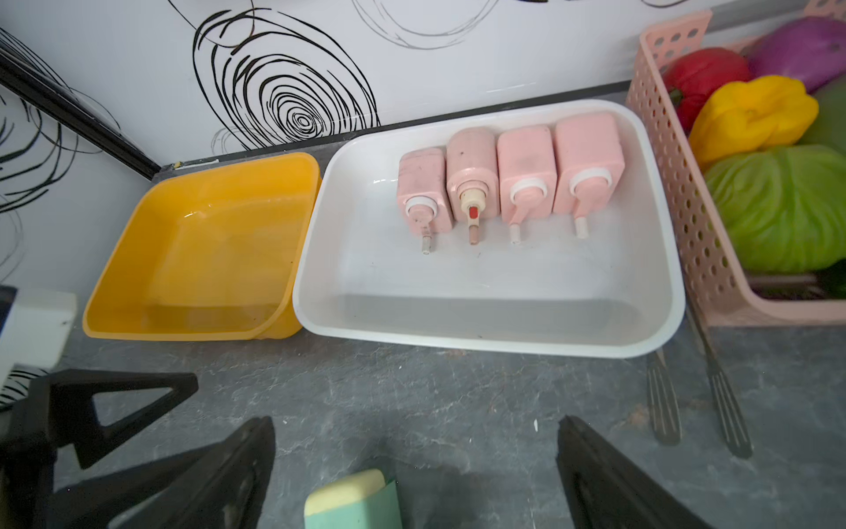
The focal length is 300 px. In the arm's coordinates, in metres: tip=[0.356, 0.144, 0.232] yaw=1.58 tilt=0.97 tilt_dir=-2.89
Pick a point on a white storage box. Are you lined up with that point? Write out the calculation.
White storage box: at (480, 298)
Where the gripper would land if it went straight down: (491, 427)
Error right in the picture: about 0.002 m
Error up in the picture: about 0.121 m
Picture right, in the arm's axes = (cos(yaw), sin(yaw)) = (cos(1.58), sin(1.58)) = (-0.009, 1.000)
Picture up, in the arm's axes = (-sin(yaw), cos(yaw)) = (-1.000, -0.009)
Move = error right * picture right + error up * picture up = 0.002 * (-0.009, 1.000) + 0.121 * (-1.000, -0.009) = (-0.121, 0.001) m
New position = tip + move = (0.356, 0.144) + (-0.121, 0.001) = (0.235, 0.145) m
Length of the move = sqrt((-0.121)^2 + 0.001^2) = 0.121 m
Lined up (within 0.02 m)? 0.121 >= 0.02, so no
